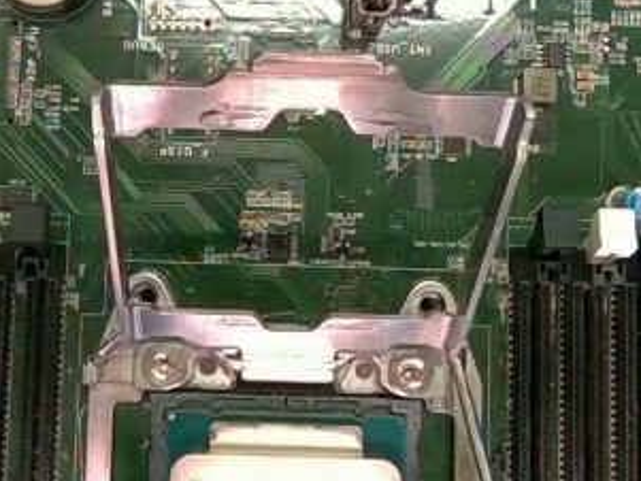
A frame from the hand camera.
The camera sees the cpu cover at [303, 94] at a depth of 114 mm.
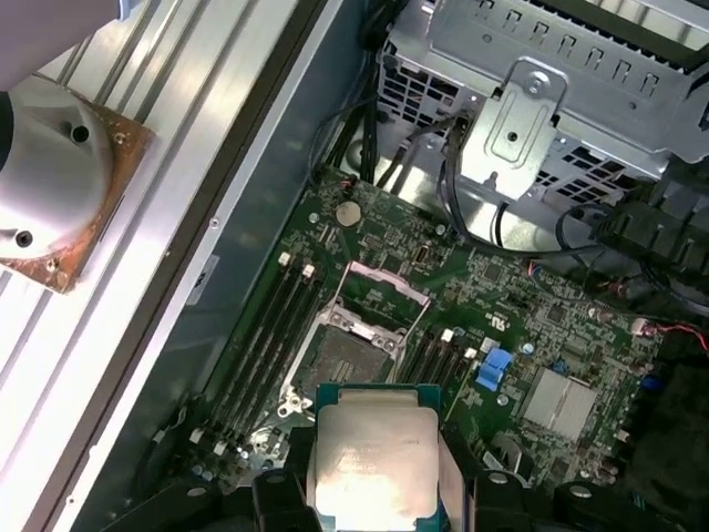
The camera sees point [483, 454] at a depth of 313 mm.
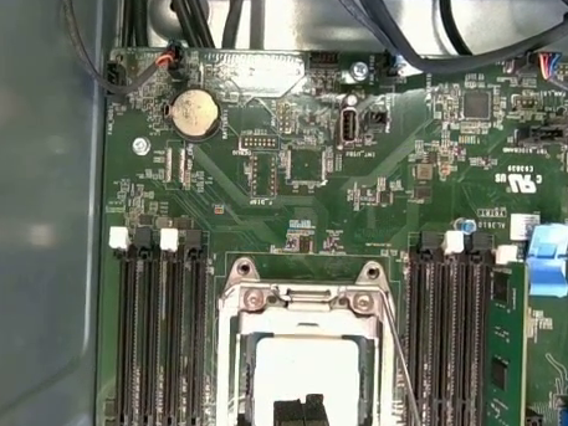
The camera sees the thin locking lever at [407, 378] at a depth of 209 mm.
